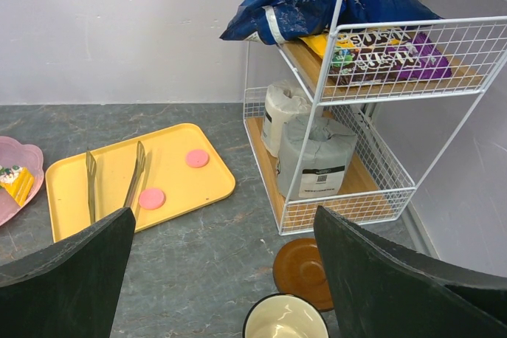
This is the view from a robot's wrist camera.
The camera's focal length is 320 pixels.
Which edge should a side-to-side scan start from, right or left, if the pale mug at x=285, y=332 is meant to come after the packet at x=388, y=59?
right
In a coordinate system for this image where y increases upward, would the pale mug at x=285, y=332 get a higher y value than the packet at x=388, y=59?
no
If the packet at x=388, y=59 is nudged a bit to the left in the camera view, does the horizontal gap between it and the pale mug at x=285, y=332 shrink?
yes
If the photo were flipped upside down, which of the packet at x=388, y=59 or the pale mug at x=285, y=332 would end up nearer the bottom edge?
the packet
